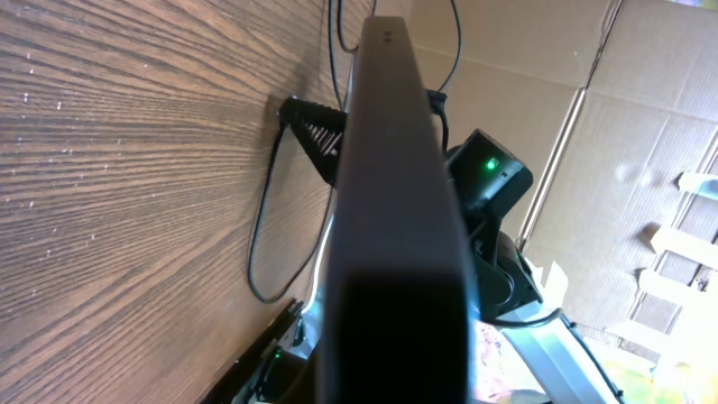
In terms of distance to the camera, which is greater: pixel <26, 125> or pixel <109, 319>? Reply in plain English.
Pixel <109, 319>.

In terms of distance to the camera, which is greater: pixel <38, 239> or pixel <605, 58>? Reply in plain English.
Pixel <605, 58>.

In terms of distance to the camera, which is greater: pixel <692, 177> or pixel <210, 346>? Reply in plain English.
Pixel <692, 177>.

